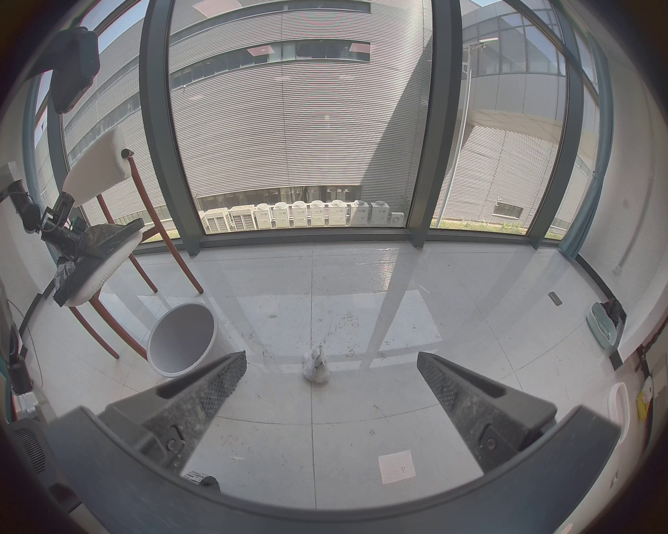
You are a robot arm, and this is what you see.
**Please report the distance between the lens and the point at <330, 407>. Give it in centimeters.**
45.3 centimeters.

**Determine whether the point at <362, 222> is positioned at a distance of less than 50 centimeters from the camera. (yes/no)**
No.

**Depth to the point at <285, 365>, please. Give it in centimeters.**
55.3 centimeters.

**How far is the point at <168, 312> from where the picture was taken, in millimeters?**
431 millimeters.

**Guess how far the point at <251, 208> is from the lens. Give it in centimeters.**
100.8 centimeters.

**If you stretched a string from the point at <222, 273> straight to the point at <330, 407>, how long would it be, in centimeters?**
82.7 centimeters.

